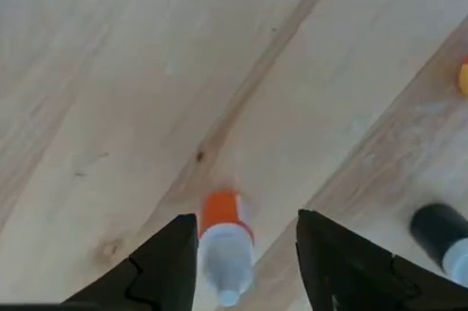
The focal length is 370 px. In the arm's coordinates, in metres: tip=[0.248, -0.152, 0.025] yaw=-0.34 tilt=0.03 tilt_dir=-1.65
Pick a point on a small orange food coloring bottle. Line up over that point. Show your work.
Small orange food coloring bottle: at (225, 246)
Where the gripper would land: (235, 172)
Offset right in the image ~ -0.005 m
Offset up in the image ~ -0.010 m
Image right, in the arm's axes = (cos(yaw), sin(yaw)) = (cos(-0.34), sin(-0.34)) = (0.943, -0.333)
Image up, in the arm's axes = (-sin(yaw), cos(yaw)) = (0.333, 0.943)
Move = offset right * image right + offset up * image up = -0.005 * (0.943, -0.333) + (-0.010) * (0.333, 0.943) = (-0.008, -0.008) m
Target = tip + move = (0.248, -0.152) + (-0.008, -0.008) = (0.240, -0.160) m
Length of the move = sqrt((-0.008)**2 + (-0.008)**2) = 0.011 m
Lined up to begin with (within 0.02 m)? 0.011 < 0.02, so yes
